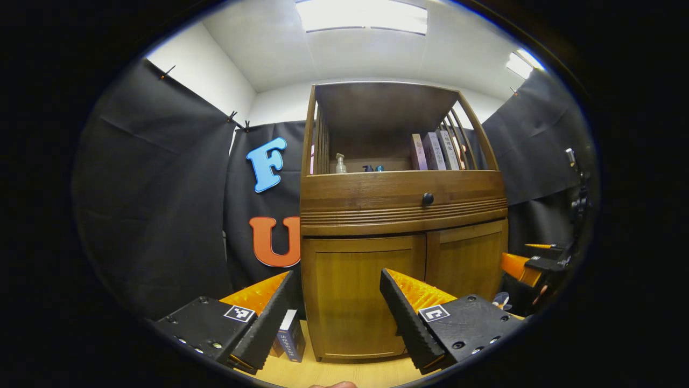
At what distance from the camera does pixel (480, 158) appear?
I'd say 0.874 m.
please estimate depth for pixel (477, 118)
0.406 m from the camera.
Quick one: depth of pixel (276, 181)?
Somewhere near 0.831 m.
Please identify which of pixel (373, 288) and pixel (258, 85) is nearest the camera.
I'd say pixel (373, 288).
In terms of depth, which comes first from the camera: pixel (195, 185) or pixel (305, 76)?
Pixel (195, 185), I think.
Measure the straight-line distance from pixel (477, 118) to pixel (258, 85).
Just about 2.194 m.
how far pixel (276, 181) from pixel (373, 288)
About 0.726 m apart.
